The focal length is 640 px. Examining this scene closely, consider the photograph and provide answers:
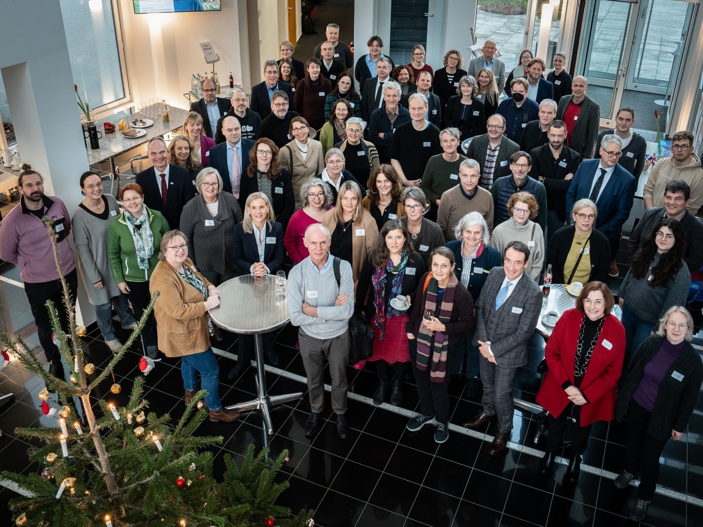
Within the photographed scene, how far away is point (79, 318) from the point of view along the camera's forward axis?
604cm

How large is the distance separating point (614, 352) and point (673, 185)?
190cm

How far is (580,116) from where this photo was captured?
7.40 m

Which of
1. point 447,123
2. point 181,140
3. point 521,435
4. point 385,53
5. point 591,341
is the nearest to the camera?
point 591,341

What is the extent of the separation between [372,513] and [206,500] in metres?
1.73

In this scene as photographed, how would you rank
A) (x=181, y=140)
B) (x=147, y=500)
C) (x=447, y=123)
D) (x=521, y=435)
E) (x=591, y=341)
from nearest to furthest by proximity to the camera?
1. (x=147, y=500)
2. (x=591, y=341)
3. (x=521, y=435)
4. (x=181, y=140)
5. (x=447, y=123)

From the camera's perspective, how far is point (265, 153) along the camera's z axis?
18.9 ft

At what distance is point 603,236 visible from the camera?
16.3 ft

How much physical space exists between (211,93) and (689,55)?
7527 mm

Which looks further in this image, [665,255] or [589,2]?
[589,2]

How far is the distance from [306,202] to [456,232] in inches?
56.6

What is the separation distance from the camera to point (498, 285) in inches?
170

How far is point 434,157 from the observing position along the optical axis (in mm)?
5941

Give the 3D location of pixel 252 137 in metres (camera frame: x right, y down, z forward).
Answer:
(-1.12, -1.43, 7.18)

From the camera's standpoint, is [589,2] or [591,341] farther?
[589,2]

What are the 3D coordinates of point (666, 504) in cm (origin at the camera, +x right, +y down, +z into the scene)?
(215, 164, 434)

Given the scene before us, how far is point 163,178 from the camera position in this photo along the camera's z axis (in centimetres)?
588

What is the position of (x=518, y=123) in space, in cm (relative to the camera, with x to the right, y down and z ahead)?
(193, -162, 736)

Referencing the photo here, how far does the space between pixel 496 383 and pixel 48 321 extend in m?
3.69

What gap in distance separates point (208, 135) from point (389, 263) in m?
3.73

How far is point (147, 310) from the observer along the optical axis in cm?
275

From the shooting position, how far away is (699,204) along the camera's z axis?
238 inches

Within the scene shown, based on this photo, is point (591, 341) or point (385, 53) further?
point (385, 53)
